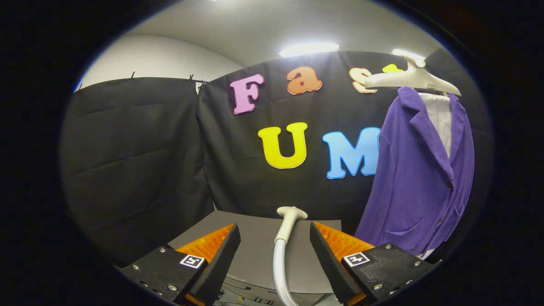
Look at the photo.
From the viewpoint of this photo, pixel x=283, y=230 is 33.3 cm away.
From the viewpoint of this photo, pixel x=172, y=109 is 85.4 cm away.
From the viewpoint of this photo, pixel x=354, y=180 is 78.7 cm away.
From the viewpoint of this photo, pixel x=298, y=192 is 90.0 cm away.
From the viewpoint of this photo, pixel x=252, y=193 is 99.2 cm away.
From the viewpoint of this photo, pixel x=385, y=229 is 24.0 cm away.
